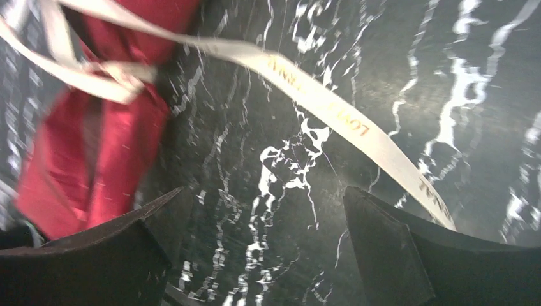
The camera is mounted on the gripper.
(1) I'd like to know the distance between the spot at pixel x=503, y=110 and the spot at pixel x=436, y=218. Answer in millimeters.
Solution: 93 millimeters
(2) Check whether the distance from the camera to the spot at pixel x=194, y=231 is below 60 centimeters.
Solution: yes
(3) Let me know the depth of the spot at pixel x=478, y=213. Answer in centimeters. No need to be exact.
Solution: 21 centimeters
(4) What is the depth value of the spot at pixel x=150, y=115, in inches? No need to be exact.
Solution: 11 inches
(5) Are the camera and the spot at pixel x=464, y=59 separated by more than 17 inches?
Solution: no
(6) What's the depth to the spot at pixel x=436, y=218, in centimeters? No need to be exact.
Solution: 22 centimeters
